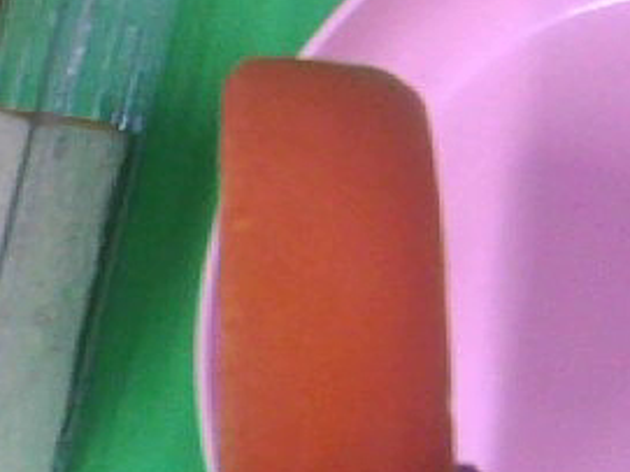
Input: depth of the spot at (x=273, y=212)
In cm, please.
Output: About 9cm
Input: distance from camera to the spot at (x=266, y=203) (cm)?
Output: About 9cm
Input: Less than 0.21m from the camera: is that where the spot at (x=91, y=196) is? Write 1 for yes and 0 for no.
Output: 0
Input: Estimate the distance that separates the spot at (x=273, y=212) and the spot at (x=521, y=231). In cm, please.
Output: About 19cm
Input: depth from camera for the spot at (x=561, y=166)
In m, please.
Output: About 0.27m
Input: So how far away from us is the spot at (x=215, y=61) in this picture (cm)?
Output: About 33cm
